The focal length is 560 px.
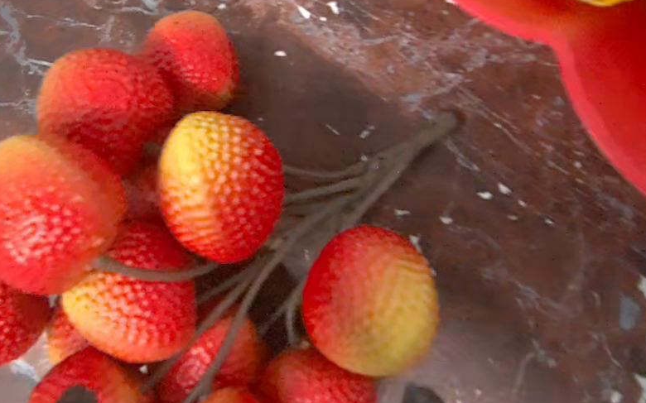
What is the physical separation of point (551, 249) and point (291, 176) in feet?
0.28

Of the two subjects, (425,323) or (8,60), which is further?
(8,60)

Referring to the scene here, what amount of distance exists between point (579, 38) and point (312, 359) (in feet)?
0.36

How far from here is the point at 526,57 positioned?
0.20m

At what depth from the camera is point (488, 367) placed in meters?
0.20

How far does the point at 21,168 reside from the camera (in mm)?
127

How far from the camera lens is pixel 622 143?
0.483 ft

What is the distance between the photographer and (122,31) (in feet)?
0.71

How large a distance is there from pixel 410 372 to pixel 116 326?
9.7 centimetres

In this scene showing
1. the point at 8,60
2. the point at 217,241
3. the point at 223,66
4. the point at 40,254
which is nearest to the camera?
the point at 40,254

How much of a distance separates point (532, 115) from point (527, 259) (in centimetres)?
4.4

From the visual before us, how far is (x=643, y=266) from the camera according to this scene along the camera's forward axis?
0.19 m

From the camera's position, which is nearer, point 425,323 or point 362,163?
point 425,323

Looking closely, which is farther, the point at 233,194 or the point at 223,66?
the point at 223,66

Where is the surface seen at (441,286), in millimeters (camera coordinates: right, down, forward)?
(37, 24, 201)

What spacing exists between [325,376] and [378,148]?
73mm

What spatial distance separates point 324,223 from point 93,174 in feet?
0.28

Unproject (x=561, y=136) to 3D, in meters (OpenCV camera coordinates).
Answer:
(0.076, -0.021, 0.196)

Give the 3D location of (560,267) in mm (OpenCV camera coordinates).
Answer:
(73, 17, 196)

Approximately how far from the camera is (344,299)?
15.8 cm

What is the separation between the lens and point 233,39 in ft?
0.69

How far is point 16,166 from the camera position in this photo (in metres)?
0.13

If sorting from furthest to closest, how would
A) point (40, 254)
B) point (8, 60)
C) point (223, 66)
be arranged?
point (8, 60)
point (223, 66)
point (40, 254)
